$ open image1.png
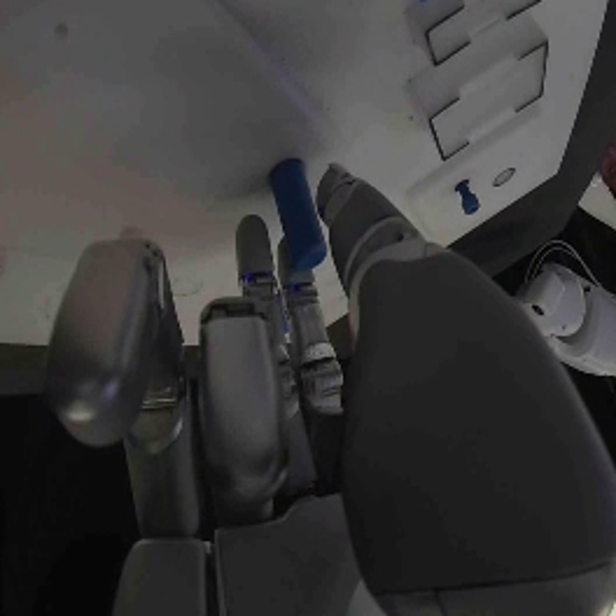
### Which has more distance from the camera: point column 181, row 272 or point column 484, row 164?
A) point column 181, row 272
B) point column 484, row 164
B)

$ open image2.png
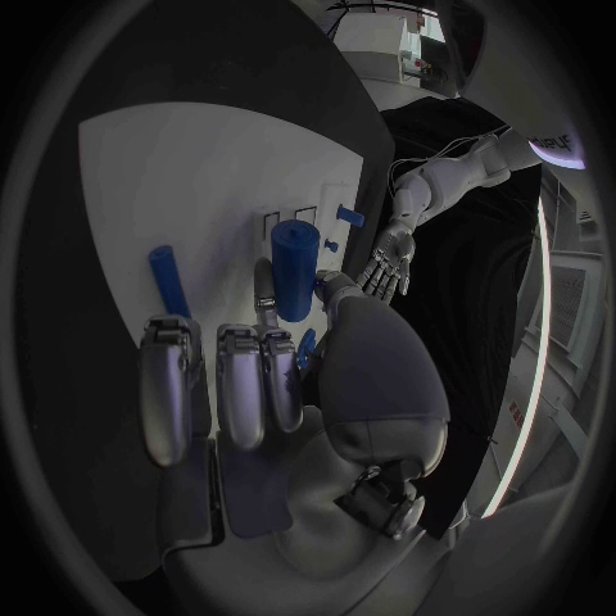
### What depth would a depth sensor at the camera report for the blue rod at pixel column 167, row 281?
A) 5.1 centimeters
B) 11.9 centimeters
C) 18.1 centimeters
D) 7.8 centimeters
D)

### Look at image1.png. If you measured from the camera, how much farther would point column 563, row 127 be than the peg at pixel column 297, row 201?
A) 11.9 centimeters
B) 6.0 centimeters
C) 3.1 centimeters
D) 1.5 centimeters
B)

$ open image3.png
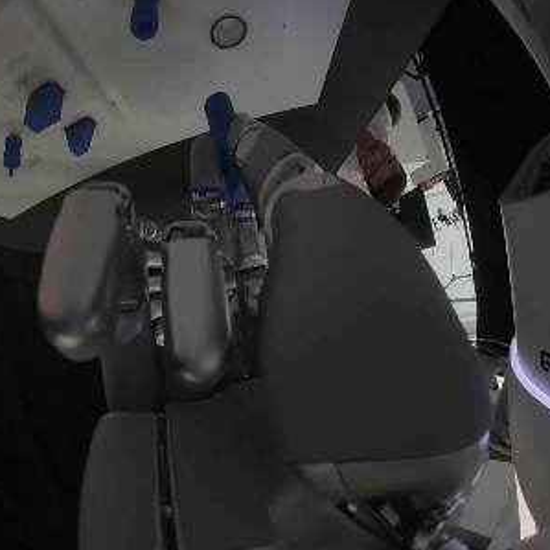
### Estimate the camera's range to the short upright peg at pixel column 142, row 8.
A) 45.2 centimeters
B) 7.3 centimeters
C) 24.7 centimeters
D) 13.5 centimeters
B)

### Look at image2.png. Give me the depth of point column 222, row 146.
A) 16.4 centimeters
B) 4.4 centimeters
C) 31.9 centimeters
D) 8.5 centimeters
D)

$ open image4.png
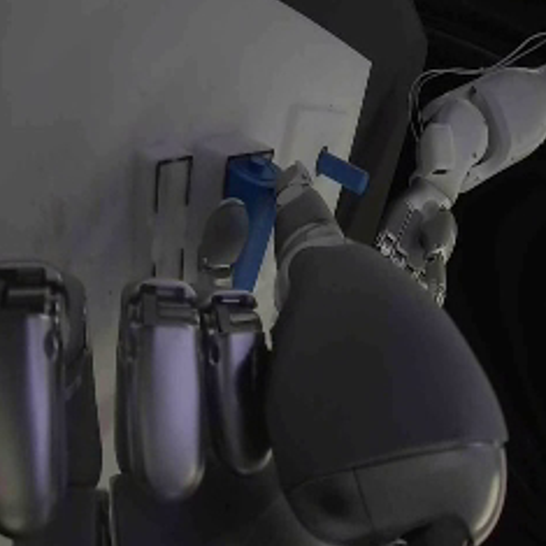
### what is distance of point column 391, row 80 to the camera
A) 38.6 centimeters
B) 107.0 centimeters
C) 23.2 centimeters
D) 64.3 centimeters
A)

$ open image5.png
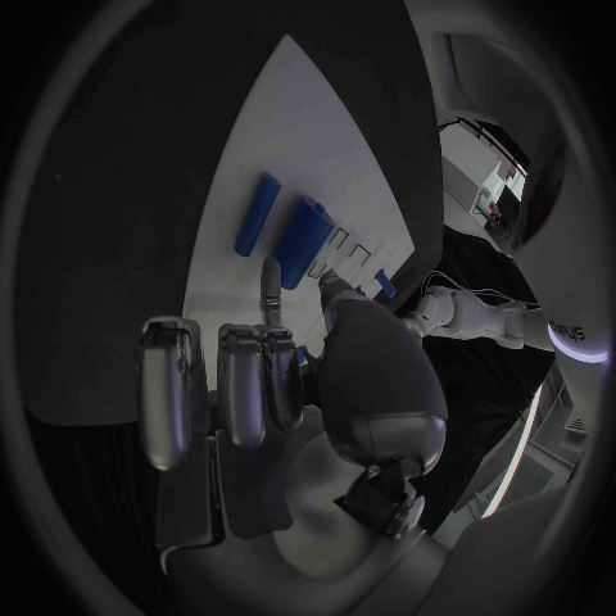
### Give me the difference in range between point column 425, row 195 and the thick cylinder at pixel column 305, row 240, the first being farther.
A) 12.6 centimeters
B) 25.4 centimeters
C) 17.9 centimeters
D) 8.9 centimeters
D)

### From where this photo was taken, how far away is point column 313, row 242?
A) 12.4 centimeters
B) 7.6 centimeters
A)

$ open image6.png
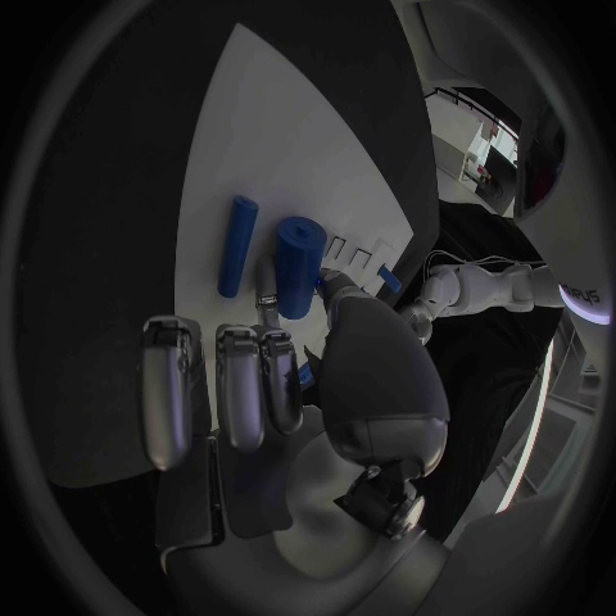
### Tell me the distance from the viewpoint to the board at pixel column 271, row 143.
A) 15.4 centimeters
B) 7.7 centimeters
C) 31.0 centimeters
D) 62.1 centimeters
B)

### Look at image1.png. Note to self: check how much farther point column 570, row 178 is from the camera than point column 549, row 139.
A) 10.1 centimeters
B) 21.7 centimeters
A)

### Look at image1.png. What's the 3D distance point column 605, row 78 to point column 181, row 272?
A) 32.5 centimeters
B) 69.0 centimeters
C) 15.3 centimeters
A)

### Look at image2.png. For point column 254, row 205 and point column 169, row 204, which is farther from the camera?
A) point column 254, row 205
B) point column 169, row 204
A)

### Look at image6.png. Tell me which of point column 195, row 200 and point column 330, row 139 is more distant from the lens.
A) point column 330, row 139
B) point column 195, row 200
A)

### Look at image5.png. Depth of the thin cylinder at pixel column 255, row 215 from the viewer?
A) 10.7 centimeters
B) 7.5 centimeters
A)

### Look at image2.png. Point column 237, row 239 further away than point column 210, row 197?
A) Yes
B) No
A)

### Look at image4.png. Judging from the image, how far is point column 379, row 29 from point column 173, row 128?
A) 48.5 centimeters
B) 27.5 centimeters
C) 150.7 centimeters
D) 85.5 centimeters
B)

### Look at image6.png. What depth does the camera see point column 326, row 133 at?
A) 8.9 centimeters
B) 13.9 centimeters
A)

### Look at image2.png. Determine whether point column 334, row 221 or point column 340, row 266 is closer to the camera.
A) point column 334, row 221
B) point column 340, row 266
A)

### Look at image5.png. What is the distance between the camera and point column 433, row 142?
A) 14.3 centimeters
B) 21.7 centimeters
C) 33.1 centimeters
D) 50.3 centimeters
A)

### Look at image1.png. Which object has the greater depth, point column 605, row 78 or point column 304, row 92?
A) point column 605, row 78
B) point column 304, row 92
A)

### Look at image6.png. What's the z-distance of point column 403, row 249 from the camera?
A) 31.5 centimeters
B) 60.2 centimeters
A)

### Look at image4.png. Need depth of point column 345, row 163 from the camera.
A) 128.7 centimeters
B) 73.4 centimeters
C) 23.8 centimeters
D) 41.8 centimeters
C)

